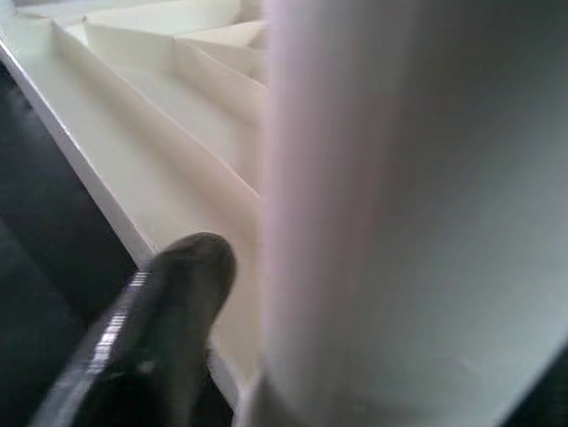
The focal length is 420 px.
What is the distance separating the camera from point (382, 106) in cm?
6.2

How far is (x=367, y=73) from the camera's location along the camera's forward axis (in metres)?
0.06

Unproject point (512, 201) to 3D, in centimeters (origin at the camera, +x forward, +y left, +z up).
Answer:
(6.2, -3.5, 0.2)

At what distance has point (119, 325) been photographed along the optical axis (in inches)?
2.44

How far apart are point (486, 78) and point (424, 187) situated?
0.053ft

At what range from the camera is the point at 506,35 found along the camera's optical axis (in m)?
0.05

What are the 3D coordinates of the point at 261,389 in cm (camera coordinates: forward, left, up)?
(7.9, 0.4, -3.3)

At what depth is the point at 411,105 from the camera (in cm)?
5.7

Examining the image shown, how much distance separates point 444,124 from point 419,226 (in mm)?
17

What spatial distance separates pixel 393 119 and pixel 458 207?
0.054 ft

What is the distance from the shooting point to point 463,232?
0.07m

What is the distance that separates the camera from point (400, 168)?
0.06 m

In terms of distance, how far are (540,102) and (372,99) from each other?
23 millimetres

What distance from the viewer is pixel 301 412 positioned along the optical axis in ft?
0.22

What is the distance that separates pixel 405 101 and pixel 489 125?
0.01 metres

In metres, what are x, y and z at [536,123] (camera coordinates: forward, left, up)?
(0.053, -0.033, 0.012)

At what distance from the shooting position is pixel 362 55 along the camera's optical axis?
66 millimetres
